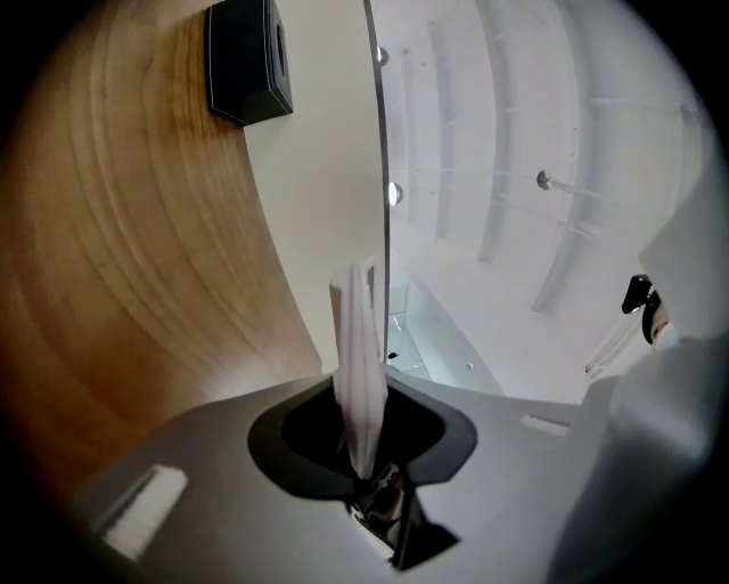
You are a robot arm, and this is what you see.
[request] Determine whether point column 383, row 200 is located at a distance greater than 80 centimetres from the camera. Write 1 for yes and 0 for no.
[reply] 0
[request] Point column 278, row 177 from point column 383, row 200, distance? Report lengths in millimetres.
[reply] approx. 218 millimetres
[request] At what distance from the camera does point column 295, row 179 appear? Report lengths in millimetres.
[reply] approx. 287 millimetres
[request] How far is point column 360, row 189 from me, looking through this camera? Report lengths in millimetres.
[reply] approx. 324 millimetres
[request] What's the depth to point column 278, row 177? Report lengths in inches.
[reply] approx. 10.9 inches
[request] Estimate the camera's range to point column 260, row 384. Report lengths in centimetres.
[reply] approx. 20.0 centimetres
